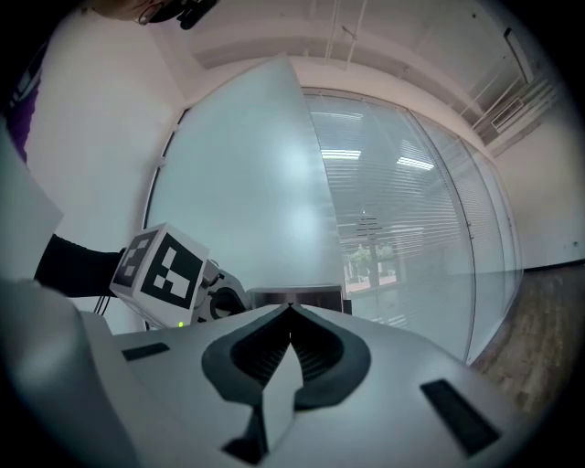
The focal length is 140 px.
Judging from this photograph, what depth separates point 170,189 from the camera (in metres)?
0.53

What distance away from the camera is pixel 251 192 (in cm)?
54.1

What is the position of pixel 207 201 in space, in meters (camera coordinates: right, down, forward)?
(-0.364, -0.146, 0.531)

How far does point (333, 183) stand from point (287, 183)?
8.32 inches

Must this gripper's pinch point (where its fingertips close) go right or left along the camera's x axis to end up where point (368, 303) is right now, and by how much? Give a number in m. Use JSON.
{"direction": "right", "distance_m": 0.332}

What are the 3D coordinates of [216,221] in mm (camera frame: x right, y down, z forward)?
(-305, -56, 517)

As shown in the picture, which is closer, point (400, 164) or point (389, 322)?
point (389, 322)

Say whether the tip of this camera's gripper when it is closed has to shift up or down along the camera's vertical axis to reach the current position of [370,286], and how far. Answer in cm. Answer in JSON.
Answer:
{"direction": "down", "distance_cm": 16.3}

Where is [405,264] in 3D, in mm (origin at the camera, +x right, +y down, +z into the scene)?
(536, 138, 537)

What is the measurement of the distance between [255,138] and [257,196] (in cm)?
35.7

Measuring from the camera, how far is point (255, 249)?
1.632 ft

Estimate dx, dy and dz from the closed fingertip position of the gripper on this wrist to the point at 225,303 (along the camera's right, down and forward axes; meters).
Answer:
(-0.102, 0.058, 0.094)

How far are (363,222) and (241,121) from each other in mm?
865

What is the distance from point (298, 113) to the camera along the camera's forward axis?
664mm

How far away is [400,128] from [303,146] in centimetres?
88.2

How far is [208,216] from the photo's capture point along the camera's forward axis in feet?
1.71

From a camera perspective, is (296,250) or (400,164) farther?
(400,164)

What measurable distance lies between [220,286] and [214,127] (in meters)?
0.91

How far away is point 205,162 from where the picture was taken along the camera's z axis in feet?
1.88

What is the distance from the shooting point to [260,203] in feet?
1.74

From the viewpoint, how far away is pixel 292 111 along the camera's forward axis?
0.67 meters

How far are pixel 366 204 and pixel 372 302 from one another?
0.43 meters

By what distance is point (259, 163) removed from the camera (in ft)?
1.91

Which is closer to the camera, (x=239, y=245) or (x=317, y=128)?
(x=239, y=245)

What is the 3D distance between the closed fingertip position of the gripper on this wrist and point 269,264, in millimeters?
391
